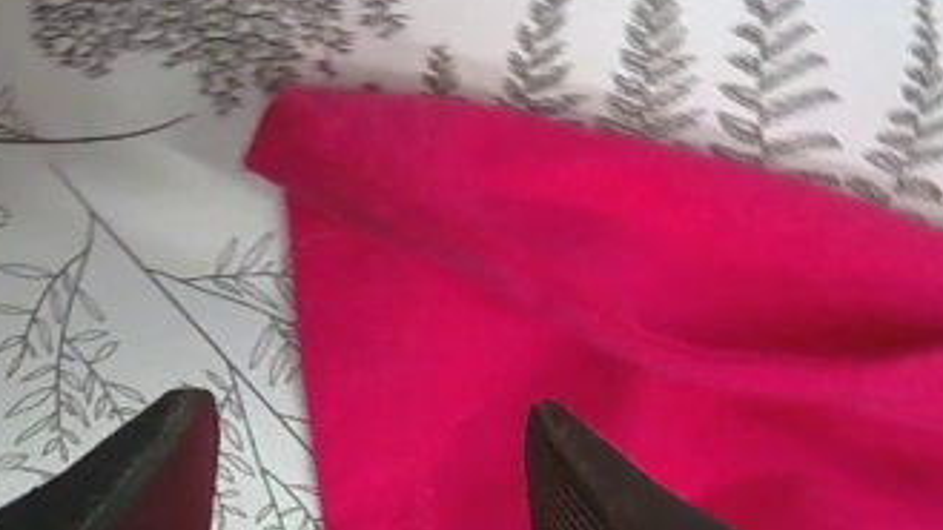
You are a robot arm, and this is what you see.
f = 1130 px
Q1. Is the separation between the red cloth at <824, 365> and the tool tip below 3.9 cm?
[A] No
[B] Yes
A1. A

